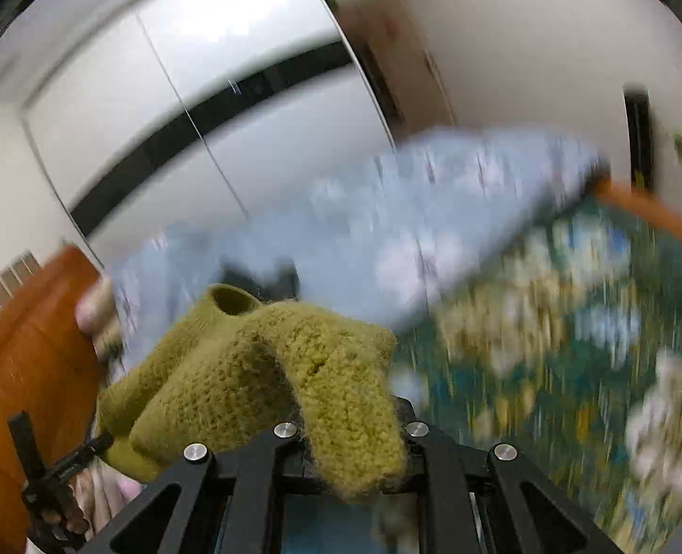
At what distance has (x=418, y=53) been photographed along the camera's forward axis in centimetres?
213.3

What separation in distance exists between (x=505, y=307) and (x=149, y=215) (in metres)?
1.894

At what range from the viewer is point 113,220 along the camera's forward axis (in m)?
1.442

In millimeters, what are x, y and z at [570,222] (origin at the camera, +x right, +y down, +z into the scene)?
(547, -144, 527)

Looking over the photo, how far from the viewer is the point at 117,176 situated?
4.380ft

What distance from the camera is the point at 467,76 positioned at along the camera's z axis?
1846mm

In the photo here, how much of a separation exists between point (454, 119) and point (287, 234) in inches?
88.76

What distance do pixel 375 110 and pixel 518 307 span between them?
5.305ft

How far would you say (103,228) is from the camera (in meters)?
1.433

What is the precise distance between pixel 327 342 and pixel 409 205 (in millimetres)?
765

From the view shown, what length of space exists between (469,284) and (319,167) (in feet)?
4.625

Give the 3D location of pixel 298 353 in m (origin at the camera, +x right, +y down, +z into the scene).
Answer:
(-0.013, 0.024, 0.088)

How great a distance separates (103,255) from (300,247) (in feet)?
5.228

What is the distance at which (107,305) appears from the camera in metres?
0.980

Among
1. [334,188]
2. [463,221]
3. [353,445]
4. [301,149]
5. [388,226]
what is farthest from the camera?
[301,149]

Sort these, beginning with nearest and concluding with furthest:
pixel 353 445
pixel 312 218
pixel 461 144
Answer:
pixel 353 445
pixel 461 144
pixel 312 218

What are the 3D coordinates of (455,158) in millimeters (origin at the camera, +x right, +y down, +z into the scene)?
(385, -409, 875)

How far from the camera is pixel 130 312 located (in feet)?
3.001

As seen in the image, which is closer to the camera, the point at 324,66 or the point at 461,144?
the point at 461,144

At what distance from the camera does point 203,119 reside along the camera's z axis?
1.378m

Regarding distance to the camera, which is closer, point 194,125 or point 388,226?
point 388,226

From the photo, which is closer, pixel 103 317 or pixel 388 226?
pixel 388 226

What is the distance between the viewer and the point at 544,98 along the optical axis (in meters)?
1.309
